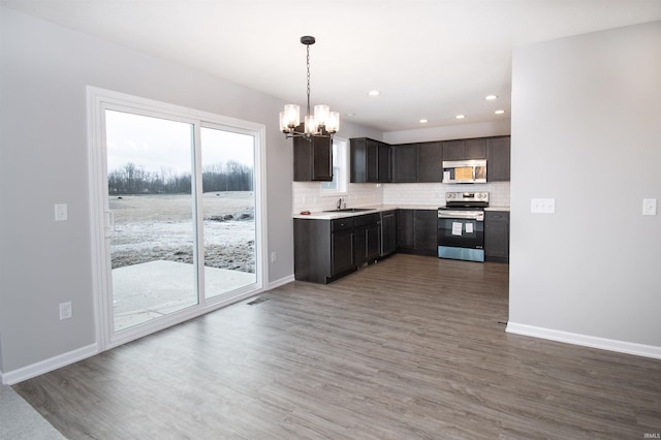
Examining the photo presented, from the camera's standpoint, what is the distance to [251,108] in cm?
442

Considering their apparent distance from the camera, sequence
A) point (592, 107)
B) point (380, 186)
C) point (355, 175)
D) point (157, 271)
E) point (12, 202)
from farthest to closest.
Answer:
point (380, 186) → point (355, 175) → point (157, 271) → point (592, 107) → point (12, 202)

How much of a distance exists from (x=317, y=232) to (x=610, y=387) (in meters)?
3.47

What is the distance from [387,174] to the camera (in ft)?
25.0

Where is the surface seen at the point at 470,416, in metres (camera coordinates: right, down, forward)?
(0.80, 1.12, 2.09)

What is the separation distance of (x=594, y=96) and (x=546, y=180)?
29.0 inches

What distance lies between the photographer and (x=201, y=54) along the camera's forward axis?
10.8ft

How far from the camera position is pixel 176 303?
3.73m

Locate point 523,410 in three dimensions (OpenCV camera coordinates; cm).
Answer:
(113, 112, 214)

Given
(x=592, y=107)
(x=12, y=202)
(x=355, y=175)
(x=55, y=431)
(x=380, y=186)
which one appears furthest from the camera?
(x=380, y=186)

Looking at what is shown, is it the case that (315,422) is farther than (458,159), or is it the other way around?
(458,159)

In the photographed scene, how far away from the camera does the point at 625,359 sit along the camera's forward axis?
2.79 m

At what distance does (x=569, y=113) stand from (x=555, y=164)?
43 centimetres

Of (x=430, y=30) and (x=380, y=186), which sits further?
(x=380, y=186)

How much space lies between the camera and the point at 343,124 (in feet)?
21.3

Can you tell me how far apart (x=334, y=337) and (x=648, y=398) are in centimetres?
217

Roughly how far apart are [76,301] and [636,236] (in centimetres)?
443

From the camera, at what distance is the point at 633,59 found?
2.83 meters

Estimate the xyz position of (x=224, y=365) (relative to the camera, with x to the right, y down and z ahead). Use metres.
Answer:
(-0.80, 1.09, 2.74)

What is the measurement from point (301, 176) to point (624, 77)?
3604 millimetres

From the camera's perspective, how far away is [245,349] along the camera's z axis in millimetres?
3010

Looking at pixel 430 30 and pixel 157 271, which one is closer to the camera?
pixel 430 30

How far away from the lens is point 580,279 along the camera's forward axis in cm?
308
